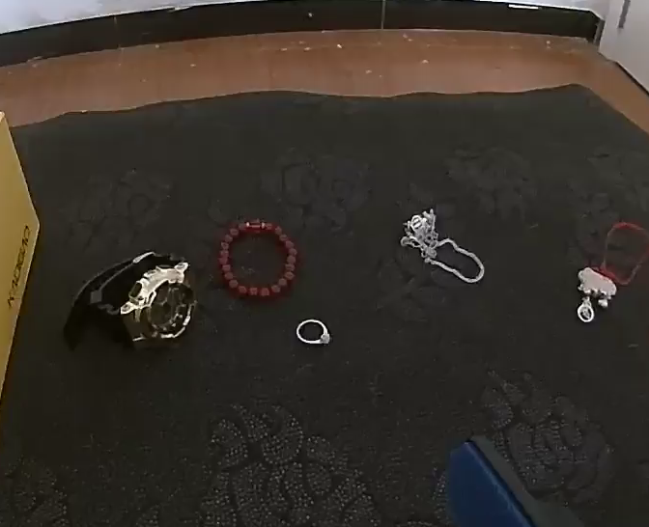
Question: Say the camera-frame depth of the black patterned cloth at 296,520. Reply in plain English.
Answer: The camera is separated from the black patterned cloth at 296,520 by 295 millimeters.

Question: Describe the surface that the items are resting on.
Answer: They are resting on a dark cloth with a raised floral pattern.

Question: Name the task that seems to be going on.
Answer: Sorting or picking up jewelry

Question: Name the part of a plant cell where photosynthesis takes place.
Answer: Photosynthesis takes place in the chloroplasts.

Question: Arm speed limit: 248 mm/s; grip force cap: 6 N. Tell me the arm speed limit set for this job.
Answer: The arm speed limit is 248 mm/s.

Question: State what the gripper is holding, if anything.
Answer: The gripper does not appear to be holding anything.

